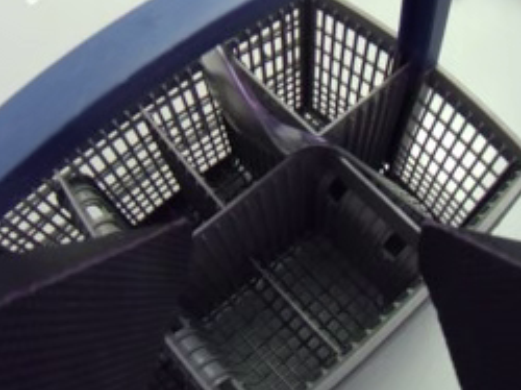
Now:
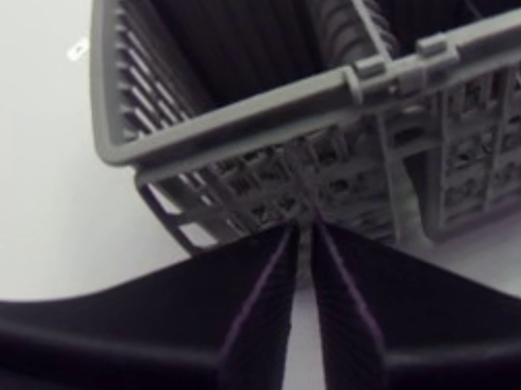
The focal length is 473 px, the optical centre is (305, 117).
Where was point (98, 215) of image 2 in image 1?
out of view
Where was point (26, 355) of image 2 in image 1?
on the gripper
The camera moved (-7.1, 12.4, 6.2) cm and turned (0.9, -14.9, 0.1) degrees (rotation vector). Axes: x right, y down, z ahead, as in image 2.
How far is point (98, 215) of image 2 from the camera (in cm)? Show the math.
Match in image 1: out of view, so can't triangulate
Depth: about 22.0 cm
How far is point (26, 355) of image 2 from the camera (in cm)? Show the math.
Match in image 1: it moves with the camera, so can't triangulate
Depth: about 3.6 cm
